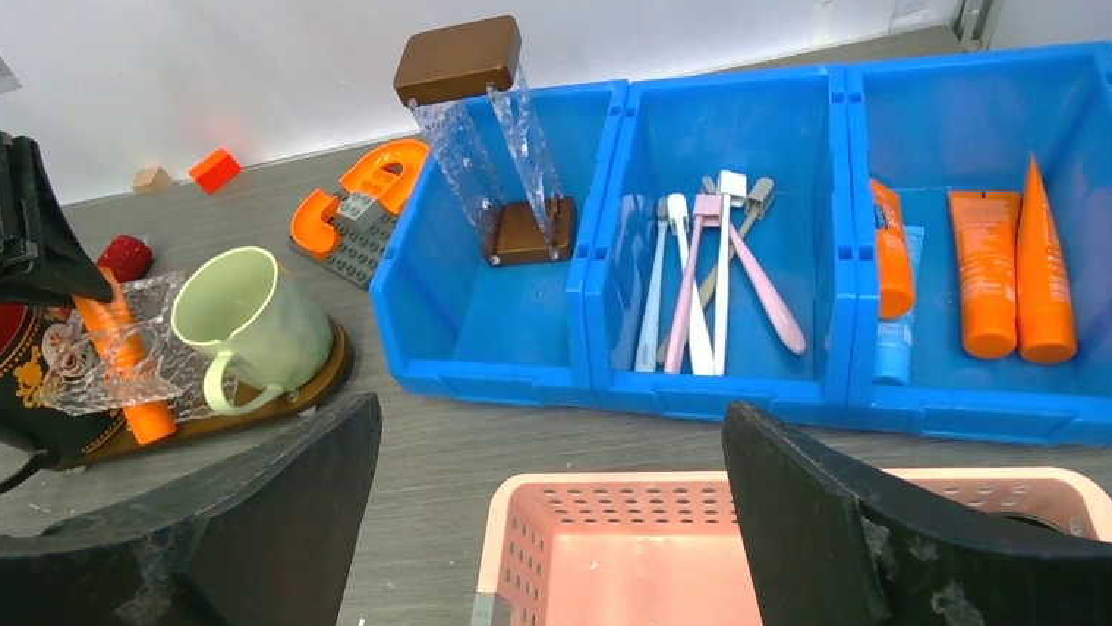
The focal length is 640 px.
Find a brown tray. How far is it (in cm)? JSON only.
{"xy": [122, 447], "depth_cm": 52.7}
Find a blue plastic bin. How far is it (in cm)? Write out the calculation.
Position in the image: (954, 118)
Endpoints: (1010, 441), (1013, 52)
Size in pixels = √((1013 − 1010)² + (441 − 52)²) = 389 px
Physical size ≈ 24.9 cm
Distance from the camera = focal length × physical size / size in pixels = 640 × 24.9 / 389 = 41.0 cm
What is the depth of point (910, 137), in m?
0.46
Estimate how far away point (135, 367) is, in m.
0.47
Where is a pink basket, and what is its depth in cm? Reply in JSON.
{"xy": [613, 606], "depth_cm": 38.4}
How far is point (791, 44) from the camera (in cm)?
64.7
